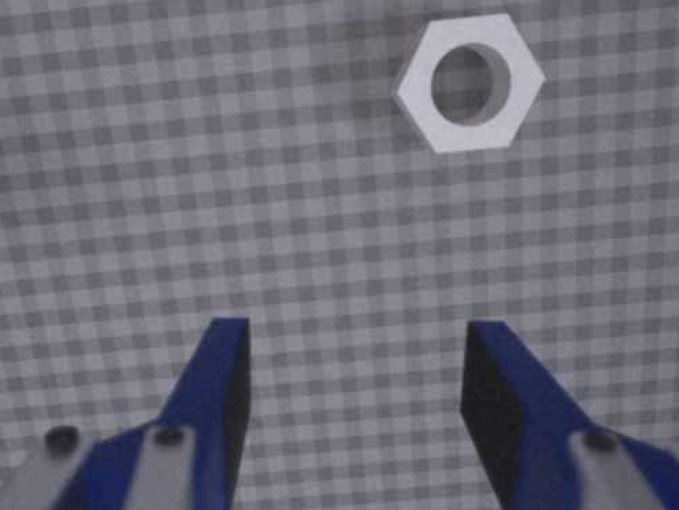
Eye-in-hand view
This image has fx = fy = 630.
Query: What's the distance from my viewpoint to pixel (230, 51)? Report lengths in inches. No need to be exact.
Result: 8 inches
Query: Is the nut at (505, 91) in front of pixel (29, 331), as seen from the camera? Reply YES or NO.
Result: YES
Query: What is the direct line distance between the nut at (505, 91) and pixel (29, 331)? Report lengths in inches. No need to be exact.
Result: 7 inches
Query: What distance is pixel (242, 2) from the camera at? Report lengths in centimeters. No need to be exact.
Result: 20 centimeters
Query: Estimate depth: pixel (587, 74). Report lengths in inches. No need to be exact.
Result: 8 inches
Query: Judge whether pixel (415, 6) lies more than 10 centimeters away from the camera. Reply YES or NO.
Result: YES
